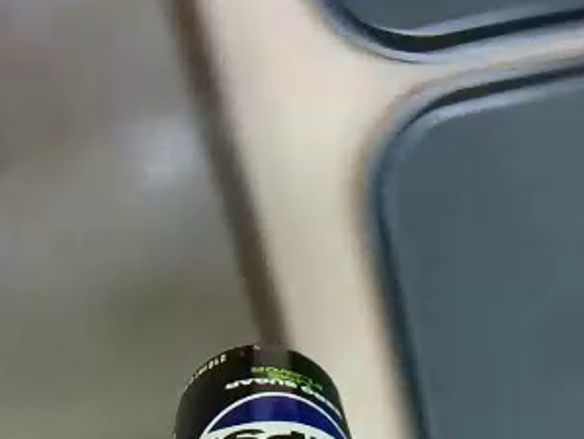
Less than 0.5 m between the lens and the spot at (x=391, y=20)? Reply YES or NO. YES
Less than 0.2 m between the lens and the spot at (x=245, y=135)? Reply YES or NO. NO
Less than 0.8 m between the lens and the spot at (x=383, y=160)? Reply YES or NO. YES
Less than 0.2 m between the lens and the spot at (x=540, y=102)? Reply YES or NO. NO
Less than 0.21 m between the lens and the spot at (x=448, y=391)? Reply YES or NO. NO
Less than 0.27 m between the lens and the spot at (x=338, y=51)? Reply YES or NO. NO
